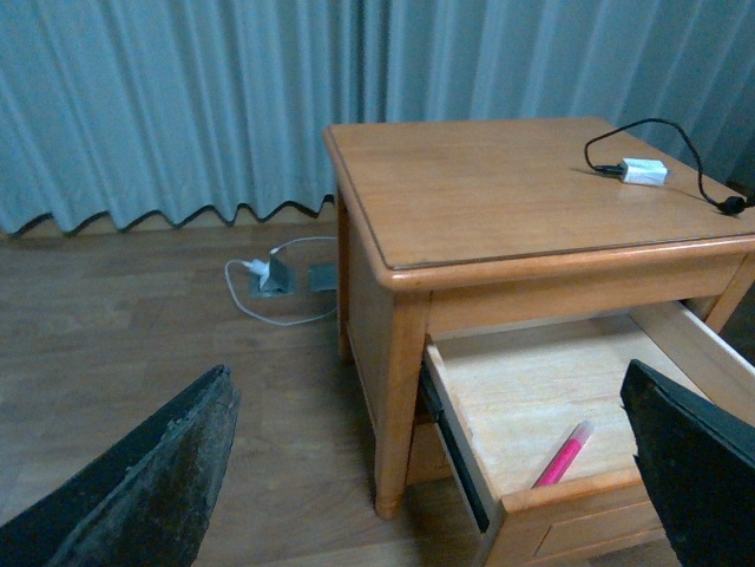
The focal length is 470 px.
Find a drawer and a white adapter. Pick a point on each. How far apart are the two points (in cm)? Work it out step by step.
Drawer: pixel (507, 392), depth ≈ 58.1 cm
White adapter: pixel (641, 171), depth ≈ 60.6 cm
Offset in the image plane ≈ 33.3 cm
Depth offset = 60.6 - 58.1 = 2.5 cm
Straight-line distance = √(offset in the image plane² + depth offset²) = √(33.3² + 2.5²) = 33.4 cm
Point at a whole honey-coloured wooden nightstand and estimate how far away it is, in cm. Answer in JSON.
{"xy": [488, 253], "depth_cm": 46.0}
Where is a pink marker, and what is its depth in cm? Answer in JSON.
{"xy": [555, 471], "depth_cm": 47.0}
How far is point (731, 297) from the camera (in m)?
0.579
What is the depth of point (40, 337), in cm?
107.2
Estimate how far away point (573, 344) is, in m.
0.654
